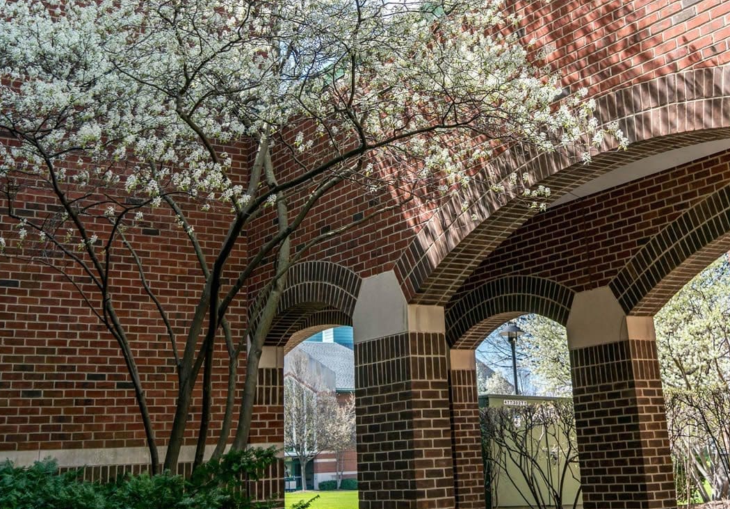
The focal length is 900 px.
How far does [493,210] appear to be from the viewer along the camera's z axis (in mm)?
7439

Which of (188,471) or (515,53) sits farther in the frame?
(188,471)

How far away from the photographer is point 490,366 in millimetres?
45684

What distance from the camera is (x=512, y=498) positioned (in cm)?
1222

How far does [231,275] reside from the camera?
10679mm

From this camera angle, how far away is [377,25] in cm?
613

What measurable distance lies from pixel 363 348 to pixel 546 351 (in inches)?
498

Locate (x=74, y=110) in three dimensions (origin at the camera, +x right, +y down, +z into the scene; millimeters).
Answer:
(-2356, -1166, 7352)

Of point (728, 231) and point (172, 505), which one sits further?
point (728, 231)

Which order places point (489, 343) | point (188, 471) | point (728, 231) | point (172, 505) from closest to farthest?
point (172, 505) → point (728, 231) → point (188, 471) → point (489, 343)

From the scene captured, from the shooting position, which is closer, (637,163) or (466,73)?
(466,73)

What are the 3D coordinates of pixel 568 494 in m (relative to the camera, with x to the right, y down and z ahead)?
(2.95, 3.48, 13.07)

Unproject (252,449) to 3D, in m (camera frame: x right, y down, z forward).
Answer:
(-0.59, 1.03, 4.86)

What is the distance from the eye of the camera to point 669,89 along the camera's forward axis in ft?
20.4

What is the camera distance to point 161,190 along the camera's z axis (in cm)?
699

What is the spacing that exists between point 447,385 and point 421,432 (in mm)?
513

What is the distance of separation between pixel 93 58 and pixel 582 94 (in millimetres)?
3523

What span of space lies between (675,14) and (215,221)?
5905 mm

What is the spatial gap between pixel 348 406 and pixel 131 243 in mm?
33518

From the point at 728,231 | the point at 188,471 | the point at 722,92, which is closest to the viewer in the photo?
the point at 722,92

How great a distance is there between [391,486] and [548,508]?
5272 millimetres

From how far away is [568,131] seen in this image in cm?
651

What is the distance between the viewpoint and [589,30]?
22.5 ft
